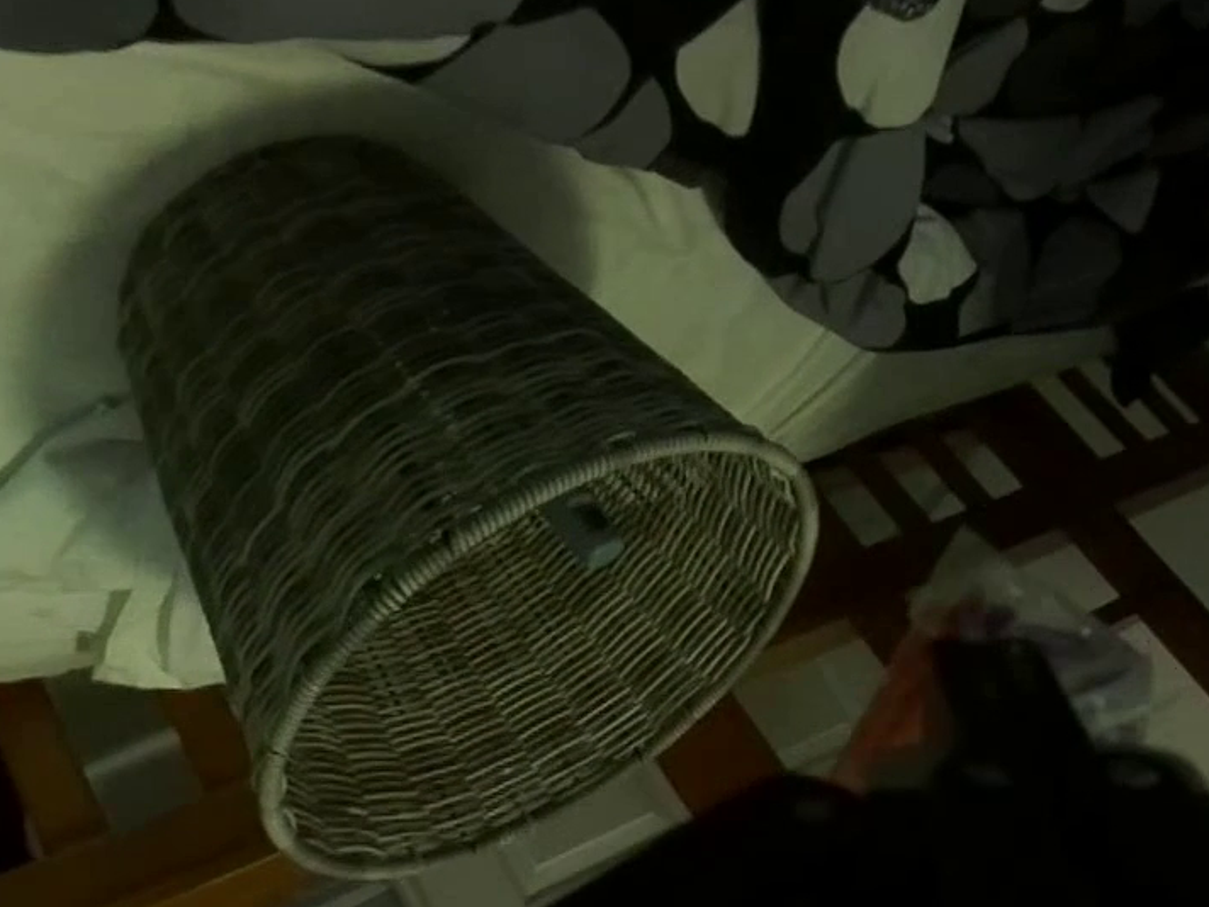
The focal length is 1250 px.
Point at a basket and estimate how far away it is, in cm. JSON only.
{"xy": [369, 354], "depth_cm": 47.4}
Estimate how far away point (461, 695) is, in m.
0.662
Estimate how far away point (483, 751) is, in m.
0.651
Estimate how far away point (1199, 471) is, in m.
1.501
